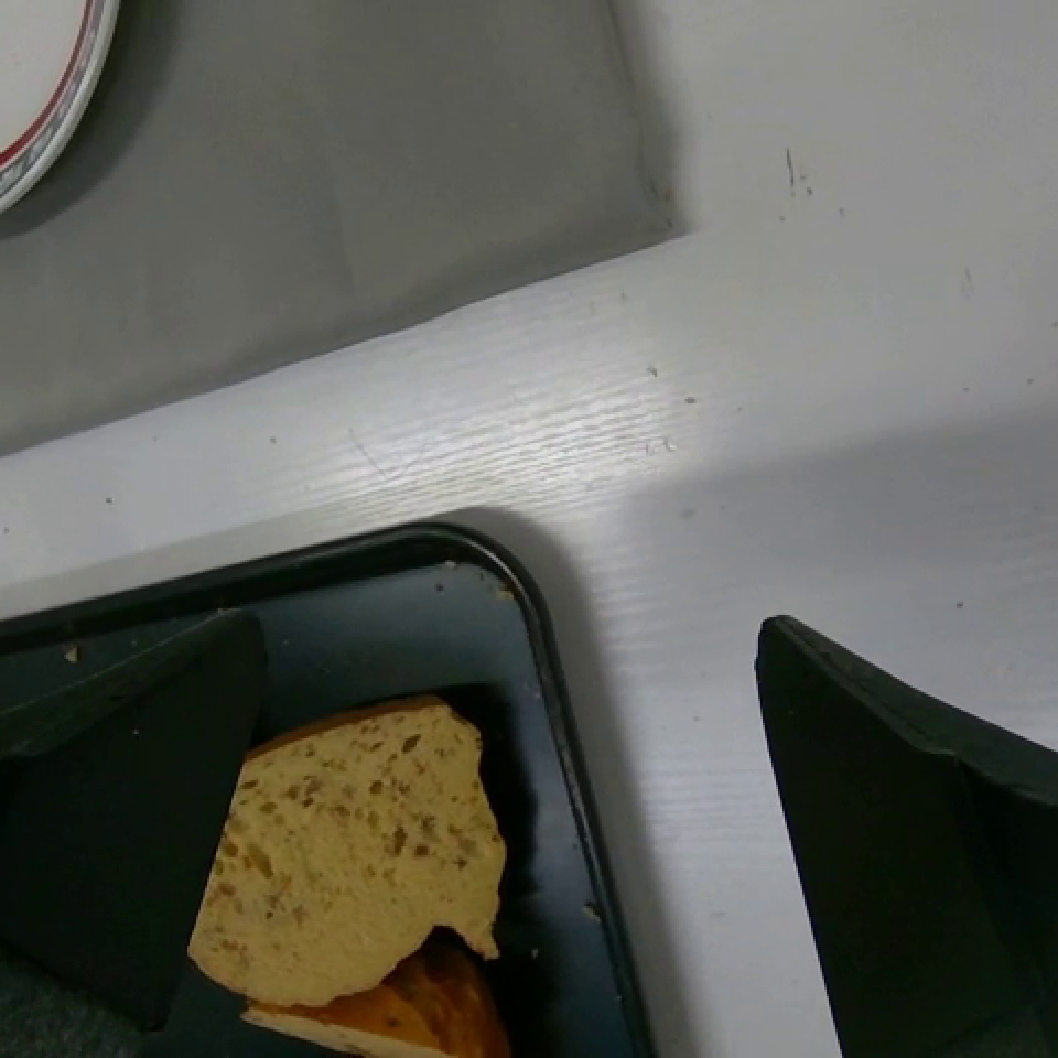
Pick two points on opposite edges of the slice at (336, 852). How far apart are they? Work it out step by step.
Real span ~ 8.6 cm
Edge pixels: (305, 730), (370, 986)
Span in the image = sqrt((370 - 305)**2 + (986 - 730)**2) = 264 px
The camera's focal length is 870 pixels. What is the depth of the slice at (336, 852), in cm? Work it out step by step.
Distance = focal length * real span / span in the image = 870 * 8.6 / 264 = 28.3 cm
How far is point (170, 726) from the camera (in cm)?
11.5
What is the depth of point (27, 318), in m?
0.321
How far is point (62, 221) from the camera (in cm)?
31.0
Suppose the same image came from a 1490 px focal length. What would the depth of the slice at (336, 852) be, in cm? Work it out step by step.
Distance = focal length * real span / span in the image = 1490 * 8.6 / 264 = 48.5 cm
